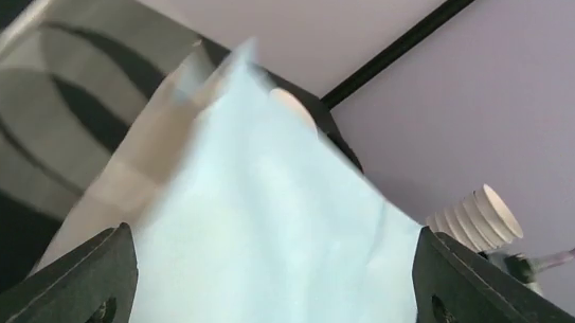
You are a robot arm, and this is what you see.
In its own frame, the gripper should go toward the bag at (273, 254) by 0.2 centimeters to the left and 12.4 centimeters down.
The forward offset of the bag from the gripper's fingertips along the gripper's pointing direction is 12.3 centimeters.
